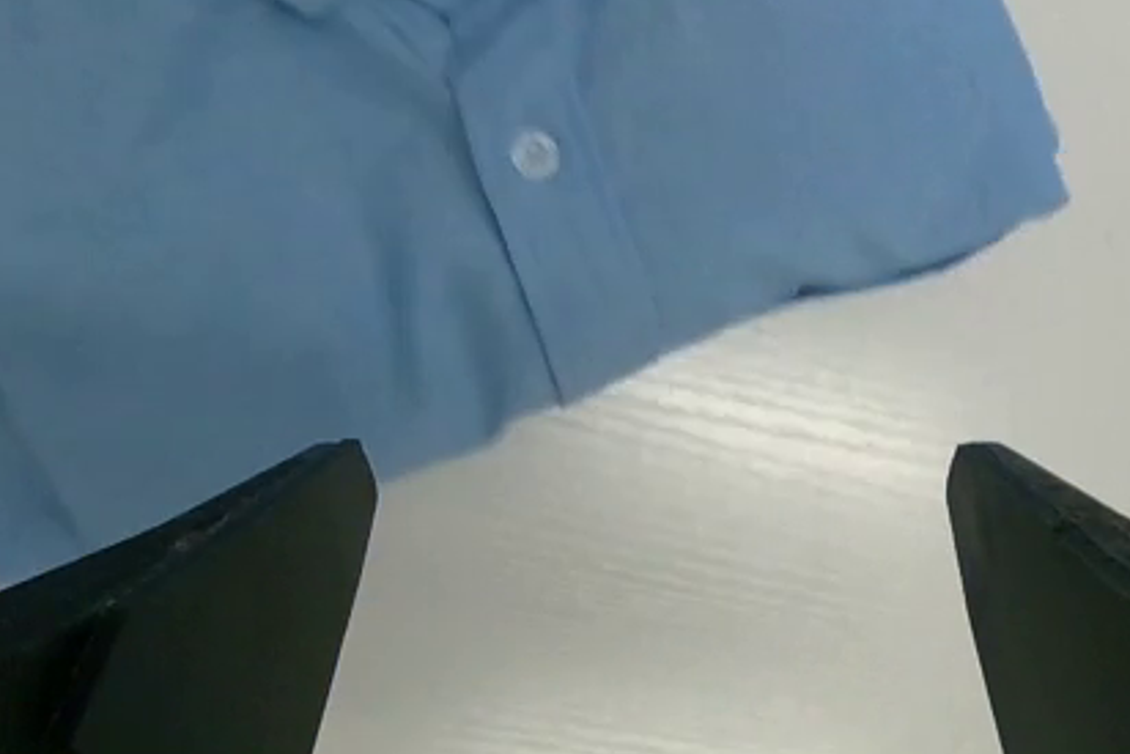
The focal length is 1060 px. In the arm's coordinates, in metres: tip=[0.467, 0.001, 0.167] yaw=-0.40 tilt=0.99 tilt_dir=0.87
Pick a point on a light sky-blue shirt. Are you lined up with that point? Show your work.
Light sky-blue shirt: at (335, 83)
Spot straight below the gripper: (455, 420)
Error right in the picture ≈ -0.031 m
Error up in the picture ≈ 0.087 m
Picture right, in the arm's axes = (cos(yaw), sin(yaw)) = (cos(-0.40), sin(-0.40)) = (0.921, -0.389)
Picture up, in the arm's axes = (-sin(yaw), cos(yaw)) = (0.389, 0.921)
Move = error right × picture right + error up × picture up = -0.031 × (0.921, -0.389) + 0.087 × (0.389, 0.921) = (0.005, 0.092) m
New position = tip + move = (0.467, 0.001) + (0.005, 0.092) = (0.472, 0.093) m
Length of the move = √(0.005² + 0.092²) = 0.092 m
Lined up (within 0.02 m)? 0.092 ≥ 0.02, so no
